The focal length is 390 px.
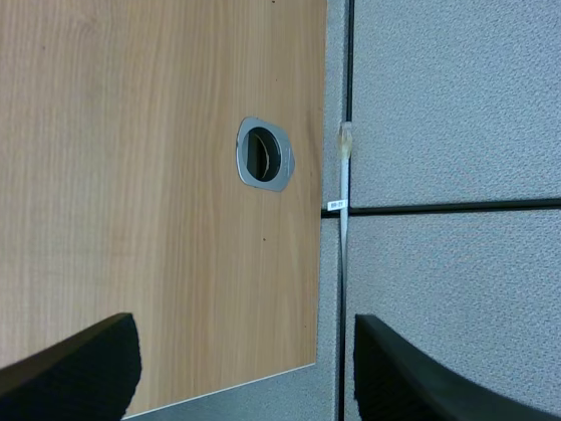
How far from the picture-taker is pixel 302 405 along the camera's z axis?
1.477 ft

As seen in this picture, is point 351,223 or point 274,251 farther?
point 351,223

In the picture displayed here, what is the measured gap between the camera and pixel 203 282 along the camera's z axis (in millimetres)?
342

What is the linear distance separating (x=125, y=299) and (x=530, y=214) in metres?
0.333

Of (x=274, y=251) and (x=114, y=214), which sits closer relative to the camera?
(x=114, y=214)

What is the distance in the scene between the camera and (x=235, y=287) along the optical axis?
36.8 centimetres

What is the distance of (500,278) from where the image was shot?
0.331 metres

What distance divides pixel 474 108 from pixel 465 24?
8.3cm

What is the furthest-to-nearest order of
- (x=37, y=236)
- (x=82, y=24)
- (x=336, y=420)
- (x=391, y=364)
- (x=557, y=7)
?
(x=336, y=420), (x=557, y=7), (x=82, y=24), (x=37, y=236), (x=391, y=364)

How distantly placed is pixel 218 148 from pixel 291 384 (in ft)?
0.959

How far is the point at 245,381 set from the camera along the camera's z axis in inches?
14.66

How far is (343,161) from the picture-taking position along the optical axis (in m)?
0.422

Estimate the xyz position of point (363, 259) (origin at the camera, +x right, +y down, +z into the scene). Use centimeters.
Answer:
(9.2, 5.4, 42.6)

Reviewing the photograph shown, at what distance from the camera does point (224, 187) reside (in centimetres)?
36.4

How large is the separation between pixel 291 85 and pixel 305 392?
0.354 metres

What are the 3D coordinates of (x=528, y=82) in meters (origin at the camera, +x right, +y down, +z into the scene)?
(0.214, -0.110, 0.330)

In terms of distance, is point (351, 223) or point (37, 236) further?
point (351, 223)

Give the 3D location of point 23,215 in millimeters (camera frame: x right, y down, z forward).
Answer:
(-161, 3, 246)

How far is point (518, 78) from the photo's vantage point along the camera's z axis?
0.335m

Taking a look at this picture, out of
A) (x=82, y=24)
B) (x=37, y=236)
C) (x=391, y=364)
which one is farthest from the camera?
(x=82, y=24)

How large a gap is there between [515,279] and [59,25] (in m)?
0.398

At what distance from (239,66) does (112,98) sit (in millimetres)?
137

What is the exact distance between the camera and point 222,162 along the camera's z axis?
1.192ft
